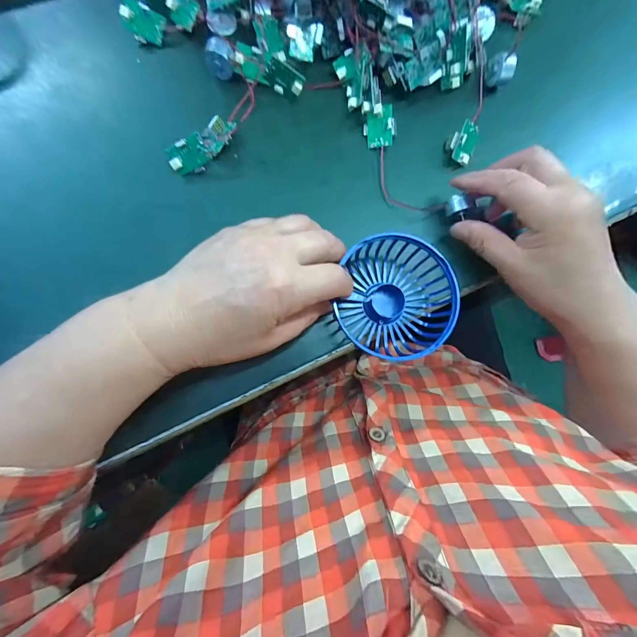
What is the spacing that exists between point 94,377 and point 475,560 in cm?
22.5

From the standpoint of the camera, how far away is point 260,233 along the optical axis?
18.2cm

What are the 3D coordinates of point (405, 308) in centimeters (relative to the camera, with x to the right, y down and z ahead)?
(6.9, -0.8, 24.6)

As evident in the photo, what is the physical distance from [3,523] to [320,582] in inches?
6.41

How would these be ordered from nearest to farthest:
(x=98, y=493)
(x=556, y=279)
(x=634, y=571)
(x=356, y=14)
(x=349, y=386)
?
(x=634, y=571), (x=556, y=279), (x=356, y=14), (x=349, y=386), (x=98, y=493)

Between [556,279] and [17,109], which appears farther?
[17,109]

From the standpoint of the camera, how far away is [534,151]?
0.694 ft

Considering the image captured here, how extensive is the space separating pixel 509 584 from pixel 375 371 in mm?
214

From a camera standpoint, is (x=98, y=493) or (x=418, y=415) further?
(x=98, y=493)

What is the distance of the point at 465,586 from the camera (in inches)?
6.11

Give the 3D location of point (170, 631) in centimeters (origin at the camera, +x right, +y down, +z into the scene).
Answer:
(-7.2, 15.2, 15.1)

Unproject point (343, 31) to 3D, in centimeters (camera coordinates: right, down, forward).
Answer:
(2.0, -23.1, 25.1)

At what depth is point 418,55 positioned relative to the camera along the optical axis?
0.815ft

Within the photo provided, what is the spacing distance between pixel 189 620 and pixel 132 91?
365 mm

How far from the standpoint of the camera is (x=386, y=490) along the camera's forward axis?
20.6 centimetres

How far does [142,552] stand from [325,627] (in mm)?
117

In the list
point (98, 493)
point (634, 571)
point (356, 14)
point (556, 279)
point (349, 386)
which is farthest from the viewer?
point (98, 493)

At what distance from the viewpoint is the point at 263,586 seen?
17.6cm

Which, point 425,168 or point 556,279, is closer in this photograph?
point 556,279

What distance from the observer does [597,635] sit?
11.5 cm

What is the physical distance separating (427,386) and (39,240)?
37.8cm

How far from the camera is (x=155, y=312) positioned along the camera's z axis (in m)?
0.172

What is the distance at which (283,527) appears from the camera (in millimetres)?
205
